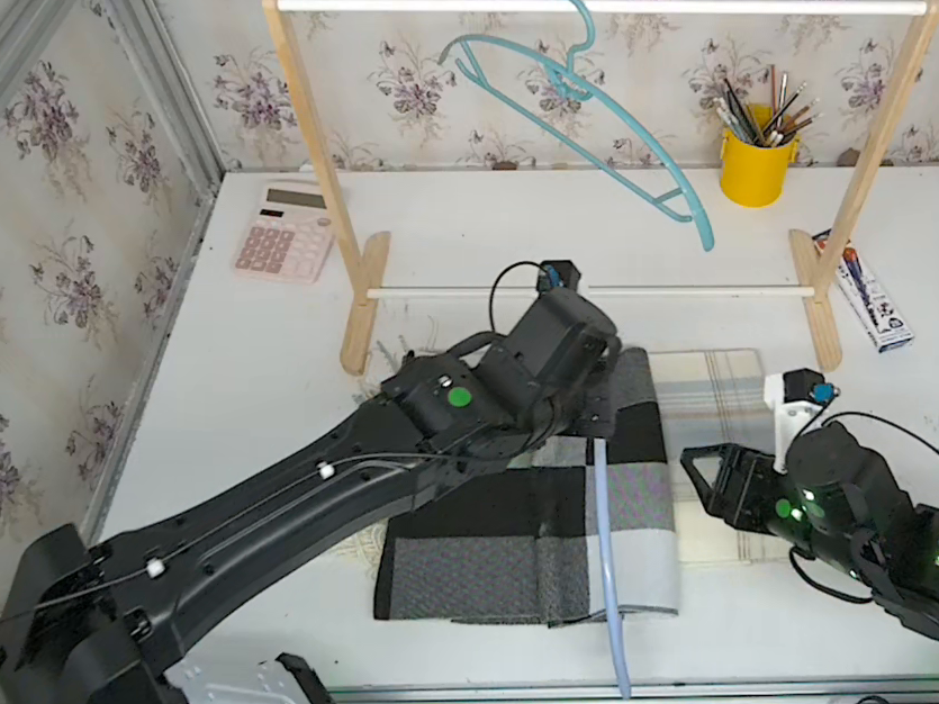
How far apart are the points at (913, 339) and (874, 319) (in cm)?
5.2
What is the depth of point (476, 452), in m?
0.522
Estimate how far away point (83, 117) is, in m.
0.962
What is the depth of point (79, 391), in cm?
95.8
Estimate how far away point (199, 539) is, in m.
0.440
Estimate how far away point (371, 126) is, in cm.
121.2
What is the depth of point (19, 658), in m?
0.427
